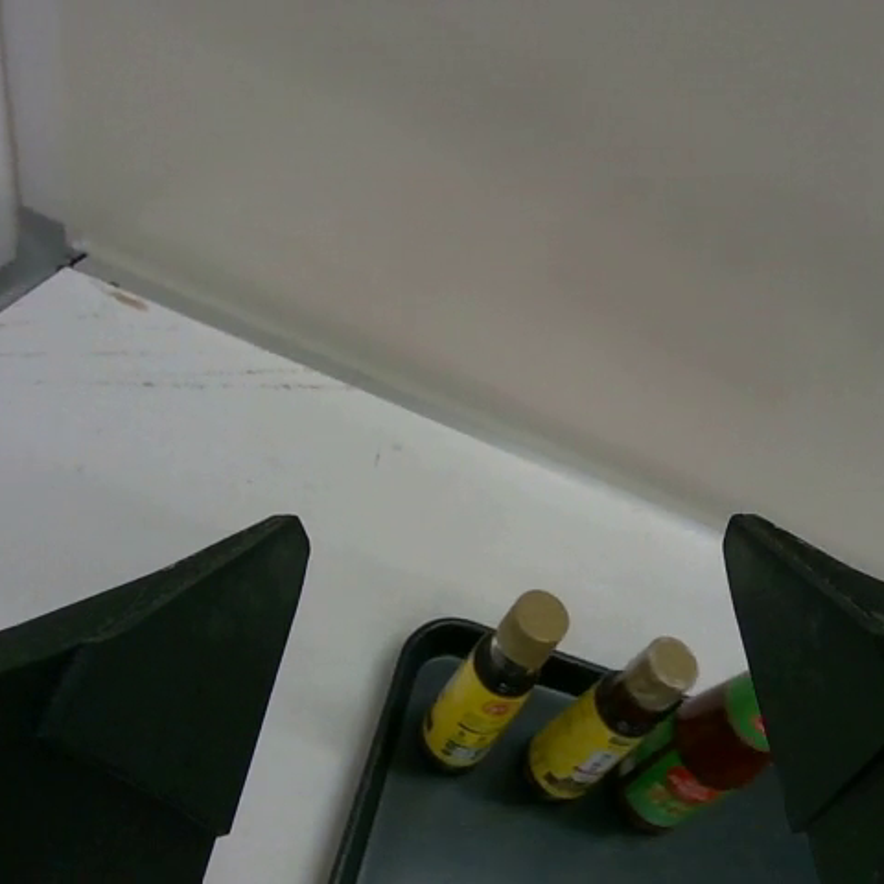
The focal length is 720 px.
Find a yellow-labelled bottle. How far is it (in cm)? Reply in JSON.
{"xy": [488, 689], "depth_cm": 35.9}
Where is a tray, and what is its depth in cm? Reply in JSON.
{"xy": [428, 827], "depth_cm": 40.1}
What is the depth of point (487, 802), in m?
0.422
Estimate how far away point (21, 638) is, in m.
0.085
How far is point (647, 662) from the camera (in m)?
0.347
